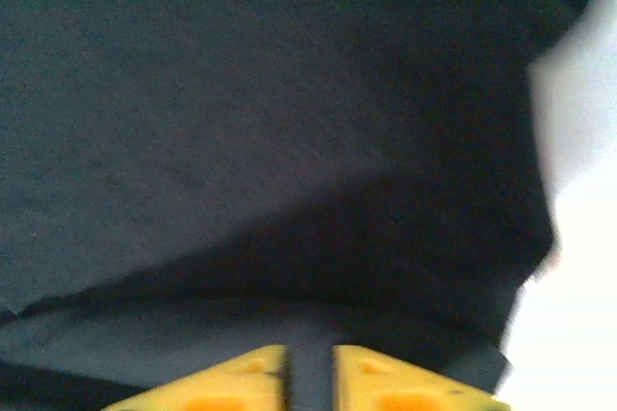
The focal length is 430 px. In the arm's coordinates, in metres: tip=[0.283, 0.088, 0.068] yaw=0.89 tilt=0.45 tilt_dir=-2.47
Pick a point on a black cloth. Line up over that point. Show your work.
Black cloth: pixel (270, 124)
Where the gripper would land: (385, 256)
Error right in the picture ~ -0.043 m
Error up in the picture ~ 0.041 m
Picture right, in the arm's axes = (cos(yaw), sin(yaw)) = (cos(0.89), sin(0.89)) = (0.629, 0.777)
Picture up, in the arm's axes = (-sin(yaw), cos(yaw)) = (-0.777, 0.629)
Move = error right * picture right + error up * picture up = -0.043 * (0.629, 0.777) + 0.041 * (-0.777, 0.629) = (-0.059, -0.008) m
Target = tip + move = (0.283, 0.088) + (-0.059, -0.008) = (0.224, 0.080) m
Distance to move = sqrt((-0.059)**2 + (-0.008)**2) = 0.060 m
Already lined up (within 0.02 m)? 0.060 >= 0.02, so no
